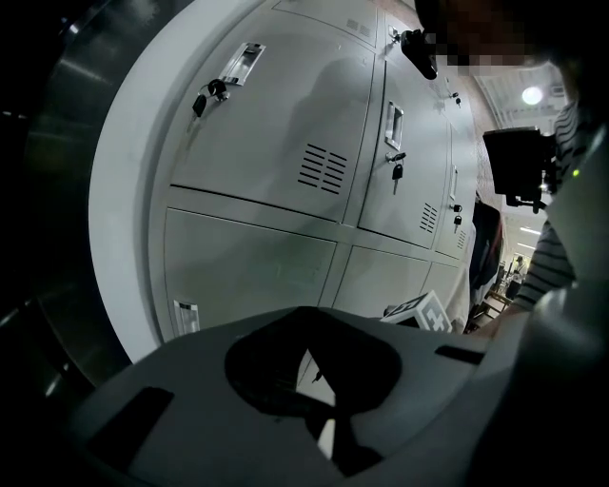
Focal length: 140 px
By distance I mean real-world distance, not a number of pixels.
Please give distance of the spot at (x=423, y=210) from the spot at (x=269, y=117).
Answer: 35.2 centimeters.
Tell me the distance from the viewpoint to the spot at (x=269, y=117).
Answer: 15.7 centimeters.
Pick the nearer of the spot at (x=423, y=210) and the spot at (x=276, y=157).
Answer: The spot at (x=276, y=157).
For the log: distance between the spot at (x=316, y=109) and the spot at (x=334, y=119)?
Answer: 3.1 centimeters.
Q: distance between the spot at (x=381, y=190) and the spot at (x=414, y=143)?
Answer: 15.5 centimeters.
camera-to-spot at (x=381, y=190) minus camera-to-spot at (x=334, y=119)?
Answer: 4.9 centimeters.
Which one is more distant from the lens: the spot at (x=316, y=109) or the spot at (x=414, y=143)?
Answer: The spot at (x=414, y=143).
